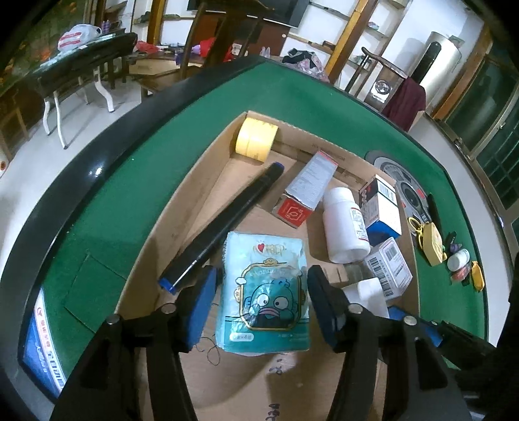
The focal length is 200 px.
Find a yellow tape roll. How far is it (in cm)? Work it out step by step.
Position in the image: (256, 139)
Endpoints: (238, 132), (272, 145)
Span in pixels = sqrt((272 - 238)**2 + (145 - 132)**2) = 36 px
Real span ~ 3.3 cm
Distance = focal length * real span / span in pixels = 200 * 3.3 / 36 = 18.3 cm
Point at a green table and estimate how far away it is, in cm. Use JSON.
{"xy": [136, 168], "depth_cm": 15.3}
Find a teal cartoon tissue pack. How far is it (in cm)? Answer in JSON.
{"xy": [264, 291], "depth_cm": 10.8}
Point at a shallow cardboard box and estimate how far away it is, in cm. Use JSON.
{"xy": [182, 207], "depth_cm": 12.1}
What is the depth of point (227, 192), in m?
0.164
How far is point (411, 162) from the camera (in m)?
0.380
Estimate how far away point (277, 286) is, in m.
0.111
